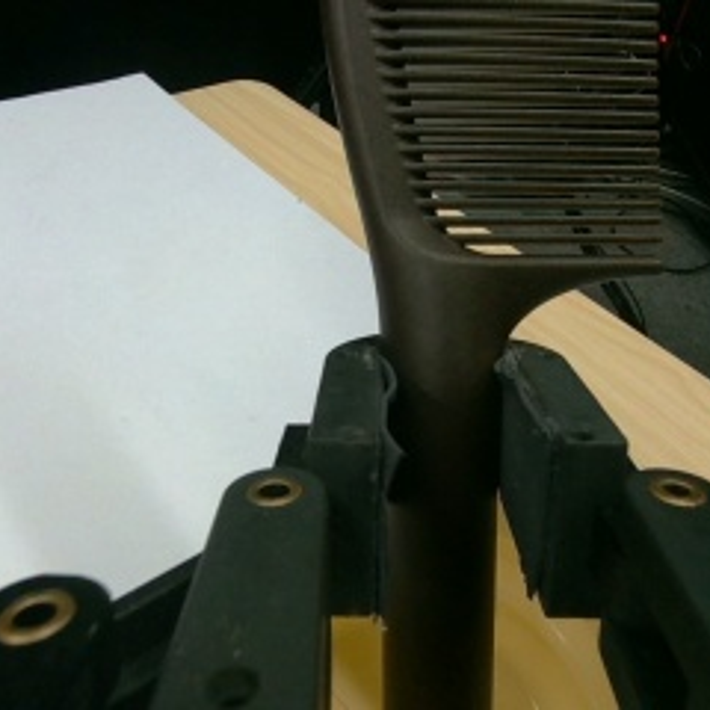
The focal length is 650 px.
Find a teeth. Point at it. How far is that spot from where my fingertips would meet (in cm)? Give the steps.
Where the fingertips would meet: pixel (437, 391), depth ≈ 11.2 cm
Teeth: pixel (519, 78), depth ≈ 9.0 cm
Forward = object depth - fingertip depth = 9.0 - 11.2 = -2.2 cm
Right of the fingertips ≈ 1.0 cm
Down from the fingertips ≈ -4.5 cm
Straight-line distance = sqrt(forward^2 + right^2 + down^2) = sqrt((-2.2)^2 + 1.0^2 + (-4.5)^2) = 5.1 cm
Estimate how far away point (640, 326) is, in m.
1.334
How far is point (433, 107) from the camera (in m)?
0.090
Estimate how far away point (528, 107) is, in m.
0.090
